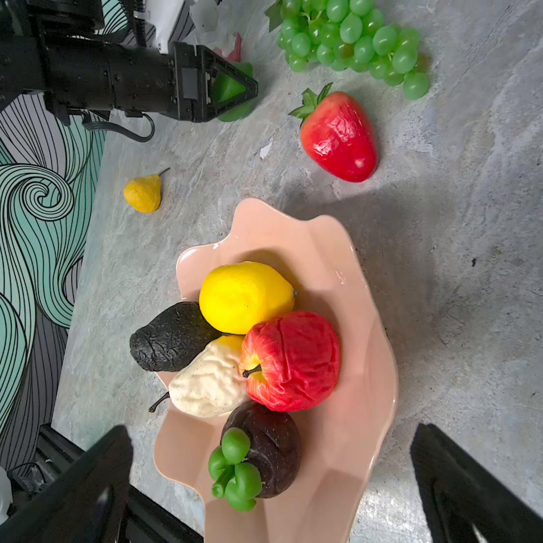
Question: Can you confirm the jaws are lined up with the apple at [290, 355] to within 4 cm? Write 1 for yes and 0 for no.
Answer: 0

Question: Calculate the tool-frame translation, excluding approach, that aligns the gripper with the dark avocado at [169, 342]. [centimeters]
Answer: 8.6 cm to the left; 8.8 cm down.

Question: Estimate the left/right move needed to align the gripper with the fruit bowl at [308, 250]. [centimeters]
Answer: 3.3 cm to the right.

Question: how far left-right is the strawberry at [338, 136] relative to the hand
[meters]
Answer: 0.059 m to the right.

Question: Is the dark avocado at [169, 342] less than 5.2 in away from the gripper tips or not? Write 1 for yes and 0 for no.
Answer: 0

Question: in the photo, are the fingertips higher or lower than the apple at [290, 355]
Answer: Lower.

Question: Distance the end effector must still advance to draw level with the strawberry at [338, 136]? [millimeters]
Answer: 208 mm.

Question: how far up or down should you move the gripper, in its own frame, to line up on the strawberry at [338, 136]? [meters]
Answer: 0.064 m up.

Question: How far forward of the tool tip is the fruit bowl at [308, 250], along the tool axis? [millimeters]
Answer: 166 mm.

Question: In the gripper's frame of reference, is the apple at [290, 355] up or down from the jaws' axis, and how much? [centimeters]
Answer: 5.3 cm down.

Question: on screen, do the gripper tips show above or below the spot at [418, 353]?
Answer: Below.

